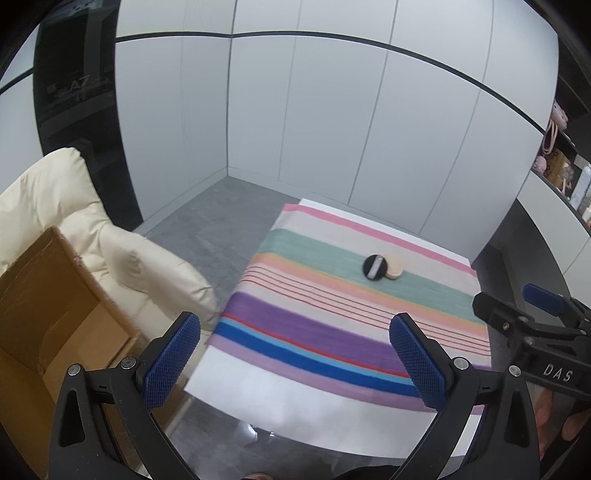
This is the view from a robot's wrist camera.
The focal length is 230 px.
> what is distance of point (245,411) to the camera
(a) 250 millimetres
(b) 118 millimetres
a
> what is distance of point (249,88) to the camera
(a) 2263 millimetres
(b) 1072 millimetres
b
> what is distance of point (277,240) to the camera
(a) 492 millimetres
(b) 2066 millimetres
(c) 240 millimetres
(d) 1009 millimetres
a
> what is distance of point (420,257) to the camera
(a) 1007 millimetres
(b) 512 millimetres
b
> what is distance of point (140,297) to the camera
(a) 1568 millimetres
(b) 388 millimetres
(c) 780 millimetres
b
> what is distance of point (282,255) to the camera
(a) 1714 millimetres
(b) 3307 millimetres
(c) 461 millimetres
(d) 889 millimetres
c
